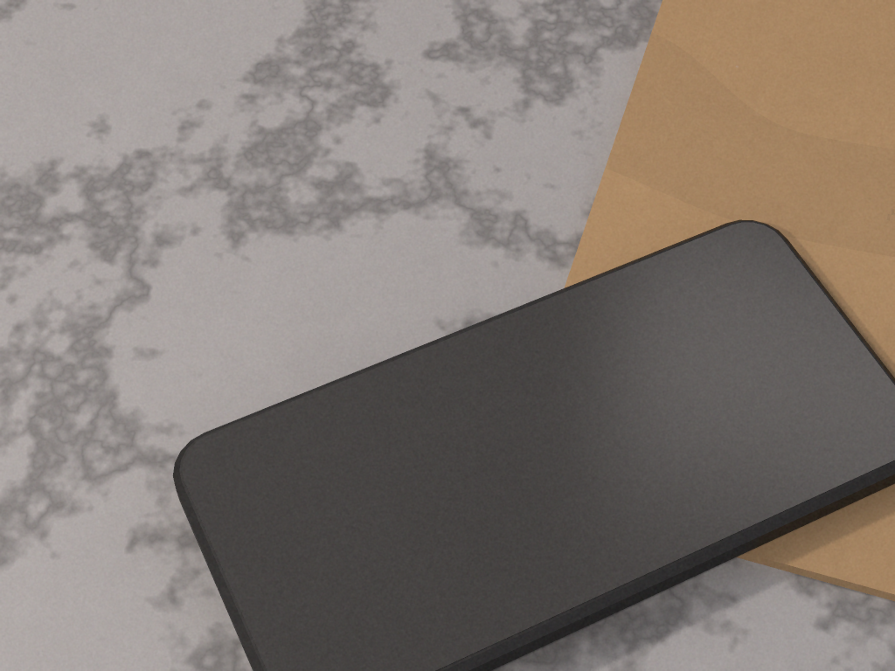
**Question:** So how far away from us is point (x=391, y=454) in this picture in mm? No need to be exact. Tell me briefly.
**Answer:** Maybe 299 millimetres.

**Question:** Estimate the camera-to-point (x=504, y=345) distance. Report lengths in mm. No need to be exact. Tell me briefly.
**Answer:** Roughly 314 millimetres from the viewpoint.

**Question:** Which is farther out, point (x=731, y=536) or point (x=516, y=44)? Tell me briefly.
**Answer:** Point (x=516, y=44) is further away.

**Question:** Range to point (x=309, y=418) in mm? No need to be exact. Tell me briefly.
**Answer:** It's roughly 304 millimetres from the lens.

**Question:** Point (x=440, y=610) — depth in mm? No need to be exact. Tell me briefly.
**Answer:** 281 millimetres from the camera.

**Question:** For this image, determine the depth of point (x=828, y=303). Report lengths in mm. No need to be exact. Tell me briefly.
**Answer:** Maybe 319 millimetres.

